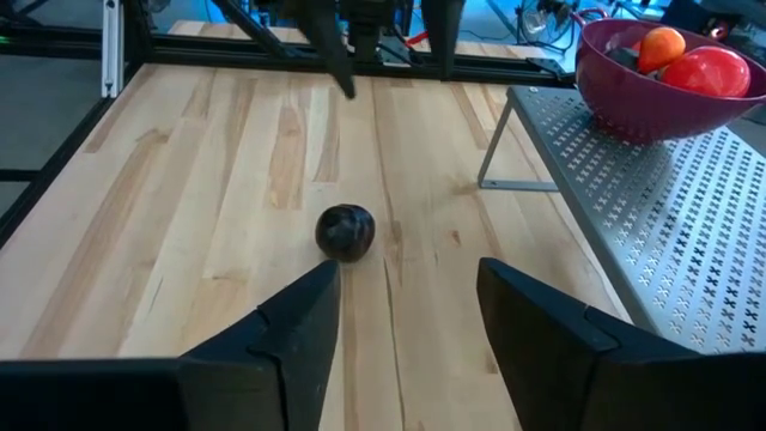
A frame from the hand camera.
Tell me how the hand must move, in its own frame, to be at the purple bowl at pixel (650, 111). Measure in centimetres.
right: 20.2, up: 2.6, forward: 21.7

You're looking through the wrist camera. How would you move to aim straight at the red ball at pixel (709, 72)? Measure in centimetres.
right: 23.5, up: 5.5

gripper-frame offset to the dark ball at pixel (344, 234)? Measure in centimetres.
left: 4.4, down: 8.8, forward: 23.7

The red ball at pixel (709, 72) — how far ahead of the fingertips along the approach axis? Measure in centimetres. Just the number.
21.2

